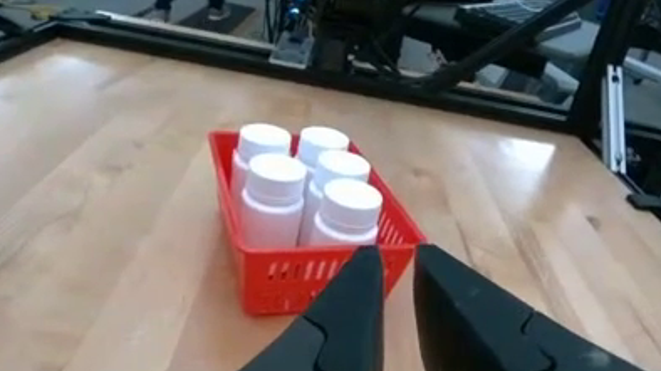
So if I just push forward from here, do I pass within 40 mm of the round cap seen at (x=351, y=203)? Write 1 for yes and 0 for no.
=> 0
Compute the distance between the fingertips and the pill bottle seen at (x=269, y=214). [mm]
=> ~220 mm.
If the end effector should aim straight at the red basket seen at (x=284, y=276), what in-plane move is needed? [mm]
=> Left: 43 mm; down: 104 mm.
